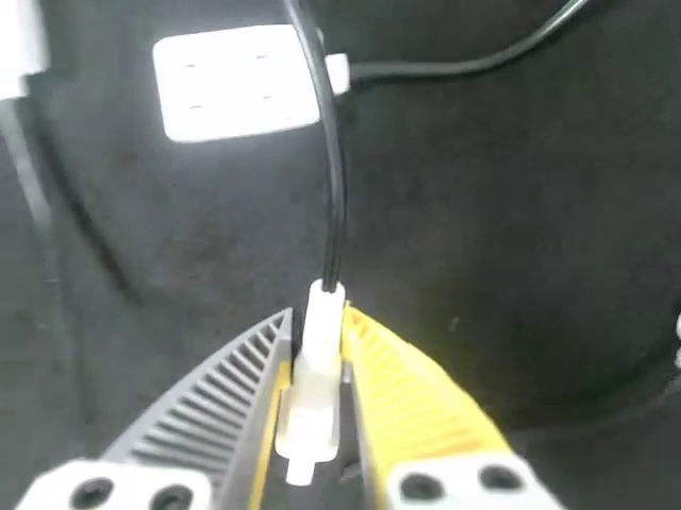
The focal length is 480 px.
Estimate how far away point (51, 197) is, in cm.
17.4
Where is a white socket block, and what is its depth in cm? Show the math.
Pixel: (237, 81)
Endpoints: (228, 30), (242, 135)
Size in the image = sqrt((242 - 228)^2 + (135 - 30)^2) = 106 px
Actual size ≈ 3.1 cm
Distance = focal length * actual size / size in the image = 480 * 3.1 / 106 = 14.0 cm
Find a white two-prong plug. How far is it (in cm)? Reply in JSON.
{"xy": [312, 372], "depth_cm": 12.6}
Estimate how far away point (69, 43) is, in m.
0.163
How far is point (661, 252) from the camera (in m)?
0.173
